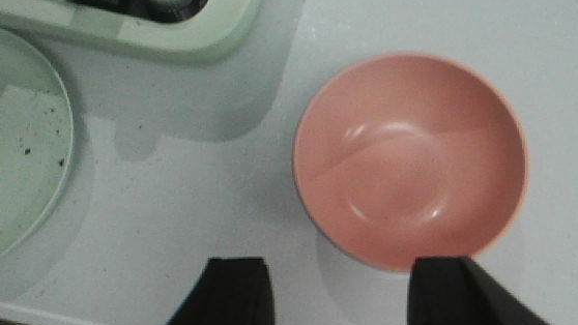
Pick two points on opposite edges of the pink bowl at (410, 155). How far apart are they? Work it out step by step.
Physical size ≈ 13.5 cm
Opposite edges: (297, 186), (520, 132)
Size in the image = √((520 - 297)² + (186 - 132)²) = 229 px
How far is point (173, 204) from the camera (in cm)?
34.4
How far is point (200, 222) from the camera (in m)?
0.341
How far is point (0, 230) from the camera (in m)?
0.336
